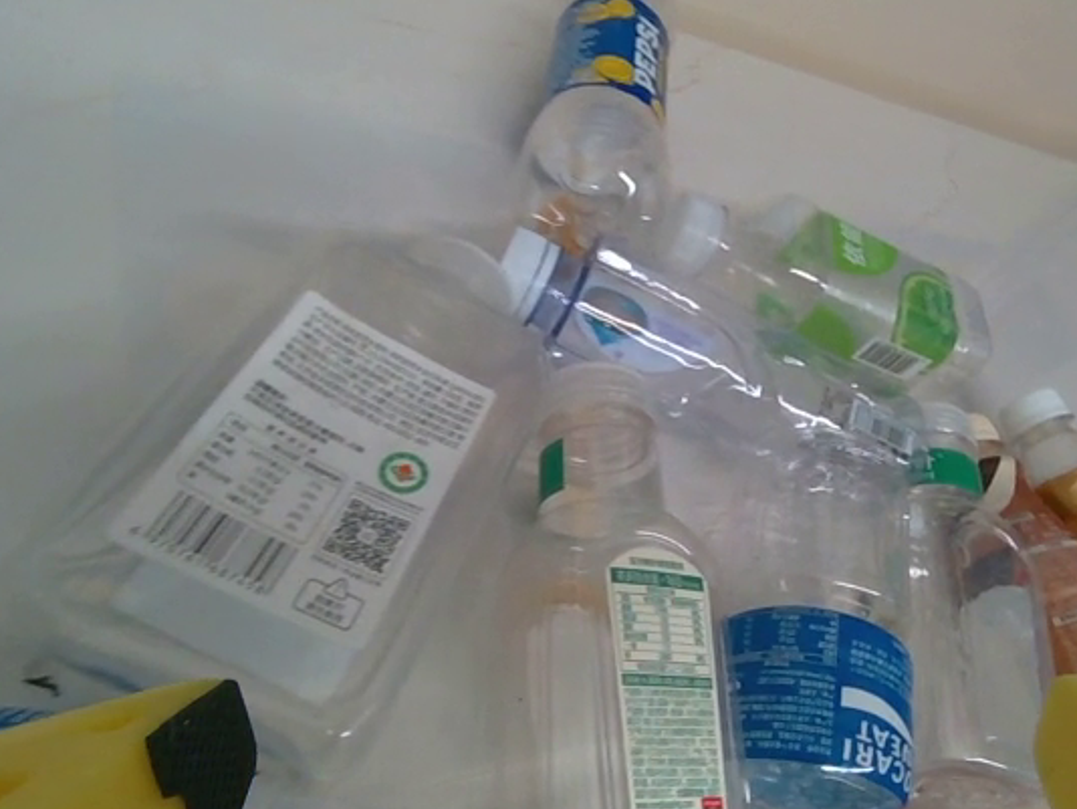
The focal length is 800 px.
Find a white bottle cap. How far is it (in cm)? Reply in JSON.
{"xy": [1041, 404], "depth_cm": 38.6}
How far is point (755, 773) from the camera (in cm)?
21.4
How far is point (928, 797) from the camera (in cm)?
28.0
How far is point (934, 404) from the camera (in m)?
0.34
